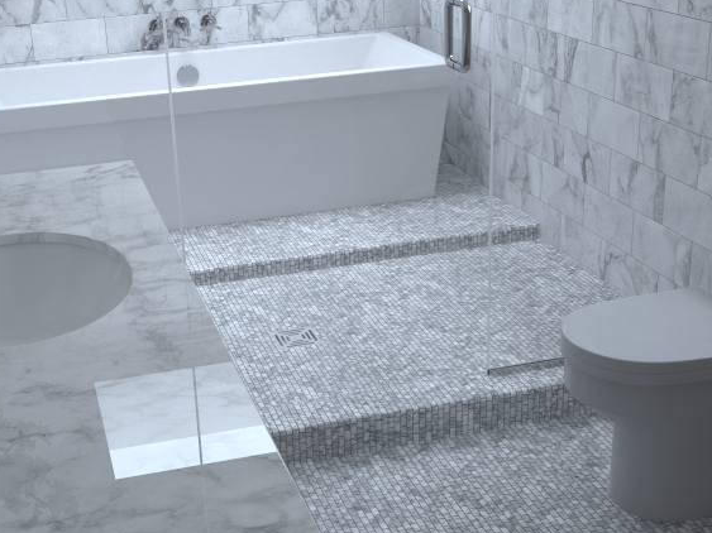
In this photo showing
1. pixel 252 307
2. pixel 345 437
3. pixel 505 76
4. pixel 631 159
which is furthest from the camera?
pixel 505 76

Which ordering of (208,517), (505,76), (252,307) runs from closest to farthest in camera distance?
(208,517) < (252,307) < (505,76)

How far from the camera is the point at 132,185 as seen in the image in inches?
93.5

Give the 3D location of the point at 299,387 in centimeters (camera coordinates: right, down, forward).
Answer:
(-24, 50, 469)

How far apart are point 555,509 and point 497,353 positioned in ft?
7.82

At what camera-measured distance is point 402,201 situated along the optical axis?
601cm

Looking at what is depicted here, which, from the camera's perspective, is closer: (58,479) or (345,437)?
(58,479)

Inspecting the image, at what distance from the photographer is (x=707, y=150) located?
18.2 feet

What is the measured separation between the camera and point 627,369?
2.48m

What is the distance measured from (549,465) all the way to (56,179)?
1451 mm

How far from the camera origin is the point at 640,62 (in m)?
5.62

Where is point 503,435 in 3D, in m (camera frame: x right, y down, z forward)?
(0.40, 0.46, 3.09)

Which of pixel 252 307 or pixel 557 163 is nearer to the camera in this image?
pixel 252 307

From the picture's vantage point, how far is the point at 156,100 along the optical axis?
5.58 metres

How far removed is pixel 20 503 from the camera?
124 cm

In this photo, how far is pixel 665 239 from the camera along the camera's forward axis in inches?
223

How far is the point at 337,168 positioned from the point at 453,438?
2.94m

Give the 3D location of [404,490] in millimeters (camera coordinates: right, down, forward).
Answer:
(119, 564, 2844)

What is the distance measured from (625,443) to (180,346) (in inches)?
56.4

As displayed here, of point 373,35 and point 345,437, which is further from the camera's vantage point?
point 373,35

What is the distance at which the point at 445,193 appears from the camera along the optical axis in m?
6.16

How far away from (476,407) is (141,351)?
64.2 inches

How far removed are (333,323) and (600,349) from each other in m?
2.58
